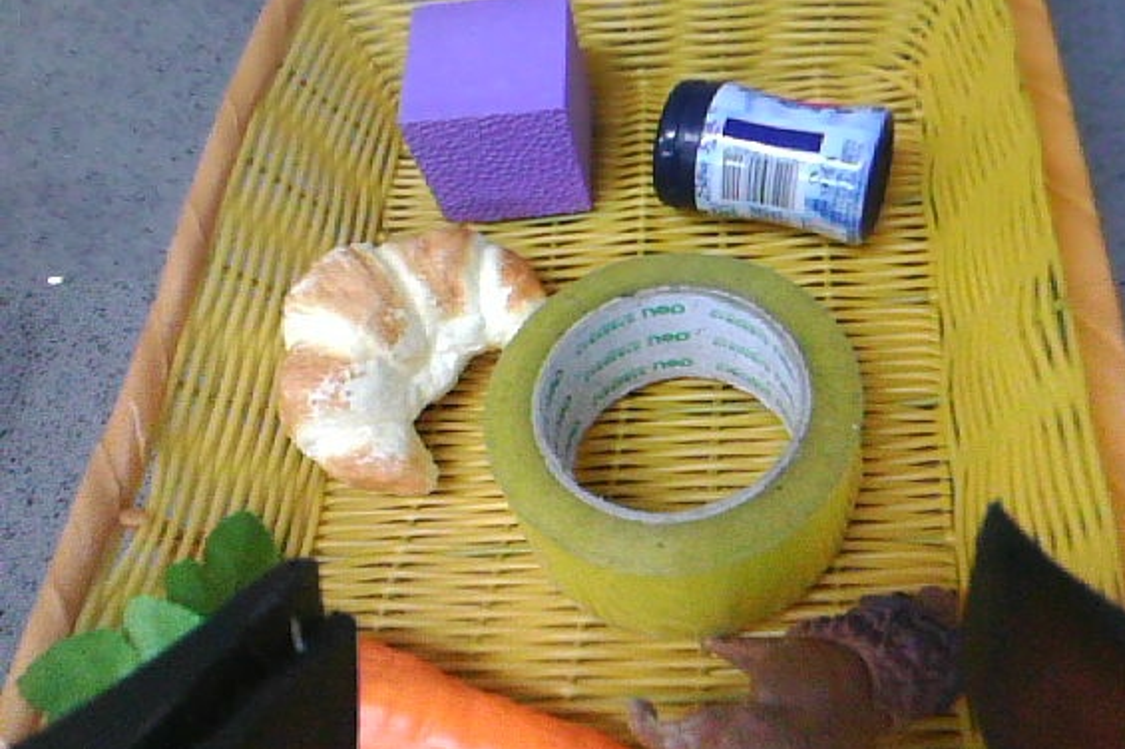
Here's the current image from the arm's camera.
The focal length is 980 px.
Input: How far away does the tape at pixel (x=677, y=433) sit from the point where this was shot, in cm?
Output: 34 cm
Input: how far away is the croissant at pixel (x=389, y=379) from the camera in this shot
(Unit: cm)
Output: 32 cm
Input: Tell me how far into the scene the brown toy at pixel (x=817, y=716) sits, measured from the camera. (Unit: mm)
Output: 242 mm
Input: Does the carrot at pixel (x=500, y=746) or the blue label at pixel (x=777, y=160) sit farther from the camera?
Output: the blue label
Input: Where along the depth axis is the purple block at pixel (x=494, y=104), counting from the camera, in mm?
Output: 336 mm
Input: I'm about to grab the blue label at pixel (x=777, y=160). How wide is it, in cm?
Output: 4 cm
